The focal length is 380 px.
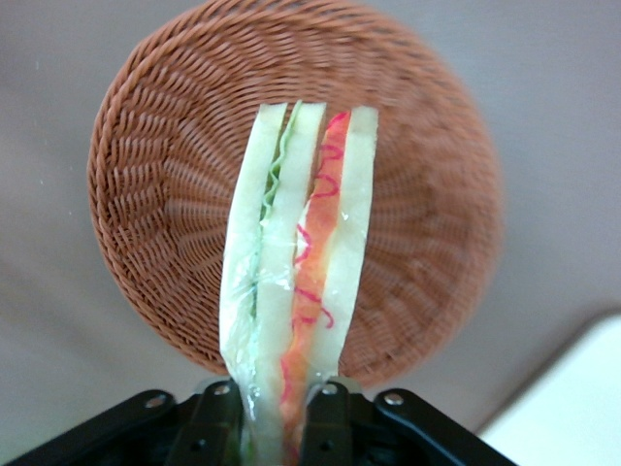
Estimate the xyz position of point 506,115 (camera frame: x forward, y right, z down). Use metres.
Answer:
(0.268, 0.139, -0.088)

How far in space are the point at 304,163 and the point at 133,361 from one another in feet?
1.221

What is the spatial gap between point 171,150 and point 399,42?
0.191 meters

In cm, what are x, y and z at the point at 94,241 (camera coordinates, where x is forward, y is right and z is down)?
(35.9, -20.9, 0.3)

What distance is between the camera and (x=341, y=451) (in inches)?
3.29

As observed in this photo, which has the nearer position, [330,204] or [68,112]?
[330,204]

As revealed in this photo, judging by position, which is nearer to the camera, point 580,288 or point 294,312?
point 294,312

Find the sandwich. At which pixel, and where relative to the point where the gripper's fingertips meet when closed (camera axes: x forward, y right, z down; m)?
(296,282), offset (-0.044, 0.007, -0.039)

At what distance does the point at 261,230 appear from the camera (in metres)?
0.123

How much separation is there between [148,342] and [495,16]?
41.5cm

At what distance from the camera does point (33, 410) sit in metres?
0.456

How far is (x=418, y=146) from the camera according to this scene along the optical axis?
0.270 m

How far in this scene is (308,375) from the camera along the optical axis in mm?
116

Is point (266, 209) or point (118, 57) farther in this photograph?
point (118, 57)

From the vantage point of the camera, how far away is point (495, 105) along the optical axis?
0.267m

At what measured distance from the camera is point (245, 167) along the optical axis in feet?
0.421

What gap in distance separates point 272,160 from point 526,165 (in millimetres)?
229

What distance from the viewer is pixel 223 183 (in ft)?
1.013
